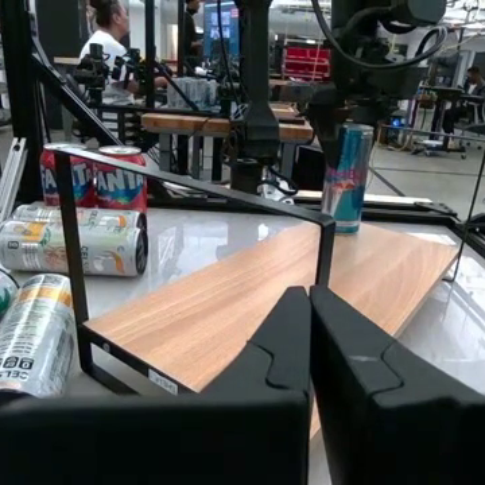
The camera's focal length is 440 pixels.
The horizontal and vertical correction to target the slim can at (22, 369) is 16.2 cm left and 11.4 cm down.
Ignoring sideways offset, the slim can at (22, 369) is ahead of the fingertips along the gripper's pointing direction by 12.8 cm.
